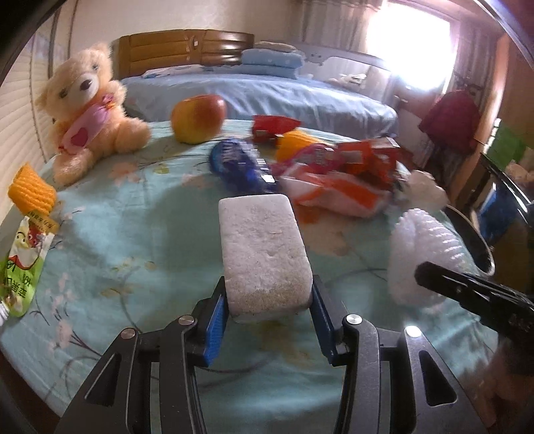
[request] What would you say the width of the white foam block located at x=267, y=271 is? Report lengths in inches.
[reply] 1.6
[request] Find the distance between the apple located at x=197, y=118 and the camera. Report lengths in inches.
[reply] 8.3
[request] Calculate the distance from the white foam block located at x=267, y=271 to the apple located at x=197, y=118. Report lengths in inches.
[reply] 8.2
[request] how far away is the white foam block located at x=267, y=271 from the camera in this shot
Report lengths in inches.
[reply] 3.6
